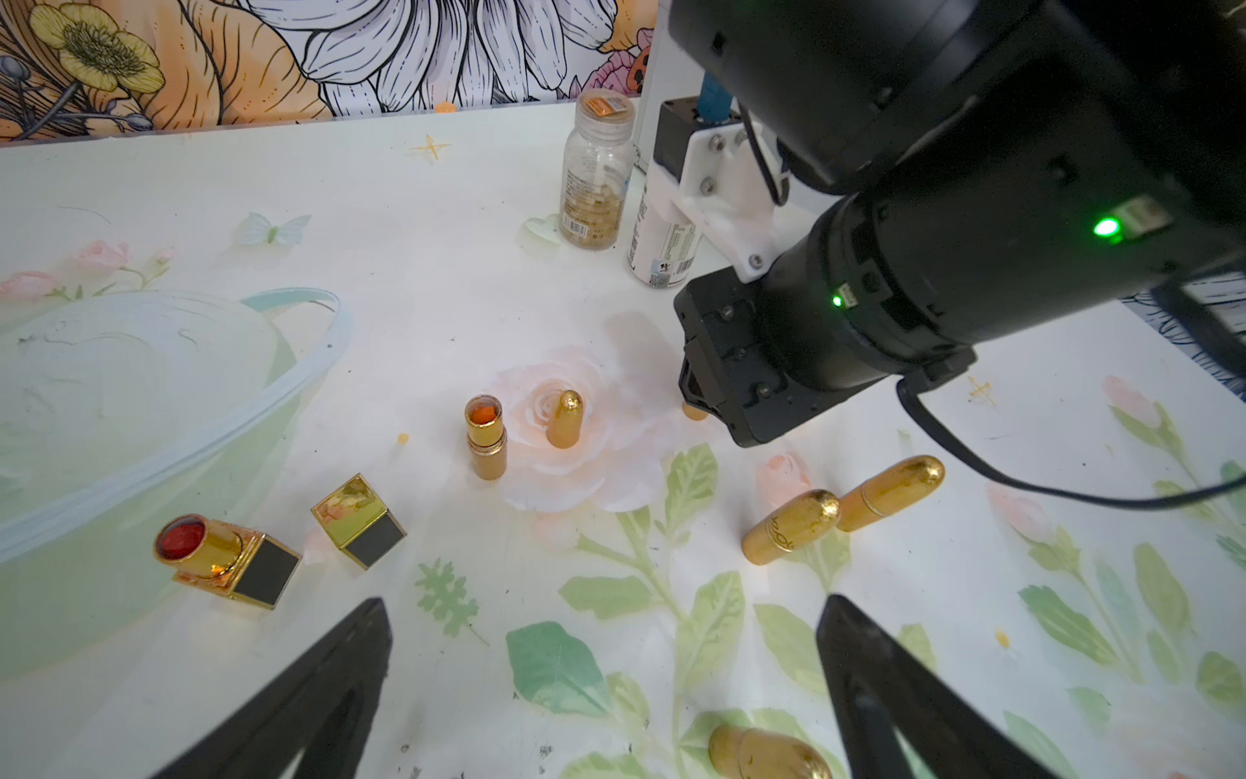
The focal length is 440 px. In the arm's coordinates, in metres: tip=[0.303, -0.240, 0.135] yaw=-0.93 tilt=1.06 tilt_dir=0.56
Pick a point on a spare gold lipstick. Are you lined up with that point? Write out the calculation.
Spare gold lipstick: at (769, 751)
Where the gripper would land, going straight down: (568, 657)
Error right in the image ≈ 0.068 m
Error up in the image ≈ -0.029 m
Image right, in the arm's axes = (cos(yaw), sin(yaw)) = (cos(-0.93), sin(-0.93)) = (0.598, -0.802)
Image up, in the arm's axes = (-sin(yaw), cos(yaw)) = (0.802, 0.598)
Move = error right × image right + error up × image up = 0.068 × (0.598, -0.802) + (-0.029) × (0.802, 0.598) = (0.017, -0.072) m
New position = tip + move = (0.303, -0.240) + (0.017, -0.072) = (0.320, -0.312) m
Length of the move = √(0.017² + (-0.072)²) = 0.074 m
Lined up (within 0.02 m)? 0.074 ≥ 0.02, so no
